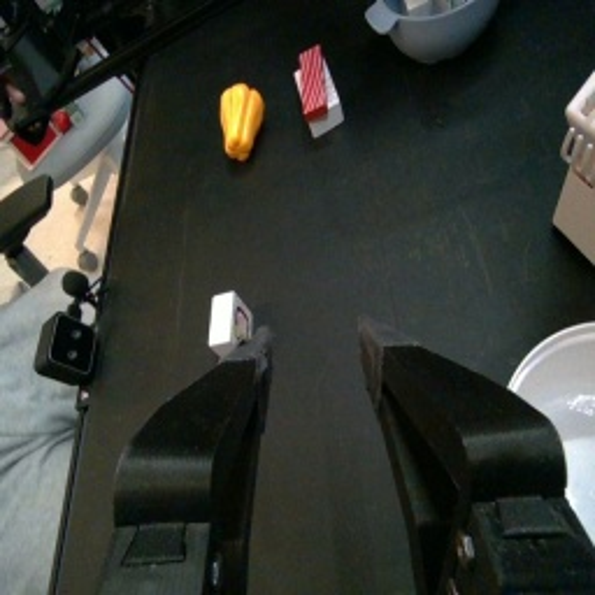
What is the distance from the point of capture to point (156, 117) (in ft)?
1.90

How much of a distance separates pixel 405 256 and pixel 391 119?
0.13m

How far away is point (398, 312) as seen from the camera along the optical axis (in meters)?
0.30

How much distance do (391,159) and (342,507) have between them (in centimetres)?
25.1

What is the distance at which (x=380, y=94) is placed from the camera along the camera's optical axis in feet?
1.35

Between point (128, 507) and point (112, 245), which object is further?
point (112, 245)

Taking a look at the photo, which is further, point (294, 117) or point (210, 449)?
point (294, 117)

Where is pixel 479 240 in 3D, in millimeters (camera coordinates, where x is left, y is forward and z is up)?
(-150, 301, 34)

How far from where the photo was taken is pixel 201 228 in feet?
1.44

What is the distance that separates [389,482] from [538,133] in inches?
10.32

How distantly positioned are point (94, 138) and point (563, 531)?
52.48 inches

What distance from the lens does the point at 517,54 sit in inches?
14.23

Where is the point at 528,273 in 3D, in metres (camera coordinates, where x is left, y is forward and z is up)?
(-0.176, 0.277, 0.013)

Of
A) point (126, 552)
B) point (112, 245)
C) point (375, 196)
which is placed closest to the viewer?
point (126, 552)

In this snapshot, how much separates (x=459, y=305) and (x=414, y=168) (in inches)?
4.72

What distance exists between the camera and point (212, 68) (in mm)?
572

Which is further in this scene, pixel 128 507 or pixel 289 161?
pixel 289 161

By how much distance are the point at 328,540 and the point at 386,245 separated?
19.1 cm

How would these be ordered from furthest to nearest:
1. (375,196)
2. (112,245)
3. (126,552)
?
(112,245), (375,196), (126,552)

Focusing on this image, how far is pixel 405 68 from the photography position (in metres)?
0.41

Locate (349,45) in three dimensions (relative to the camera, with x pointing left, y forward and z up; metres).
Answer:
(-0.064, 0.463, 0.240)

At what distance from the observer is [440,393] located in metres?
0.07

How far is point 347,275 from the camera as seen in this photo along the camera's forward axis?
33.8 centimetres
